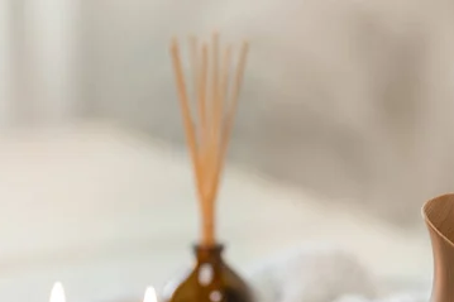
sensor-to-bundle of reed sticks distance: 87.6 cm
